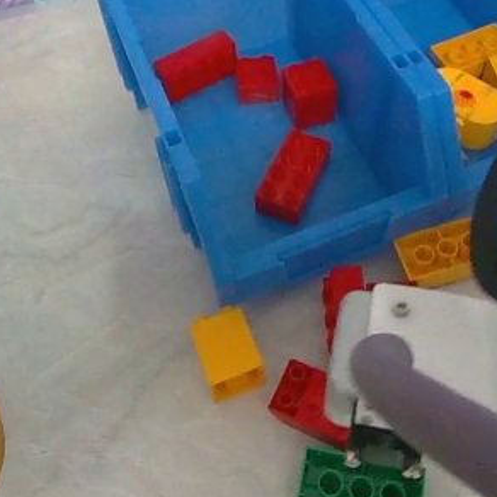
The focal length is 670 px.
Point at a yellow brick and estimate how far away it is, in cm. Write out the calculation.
Location: (225, 344)
Opposite edges: (215, 315), (243, 392)
Apparent span = √((243 − 215)² + (392 − 315)²) = 82 px
Real span ≈ 4.7 cm
Depth = focal length × real span / apparent span = 670 × 4.7 / 82 = 38.4 cm
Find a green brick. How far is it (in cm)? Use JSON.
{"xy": [368, 494], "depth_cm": 34.3}
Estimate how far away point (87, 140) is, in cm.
50.9
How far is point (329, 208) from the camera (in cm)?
46.6
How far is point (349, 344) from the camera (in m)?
0.21
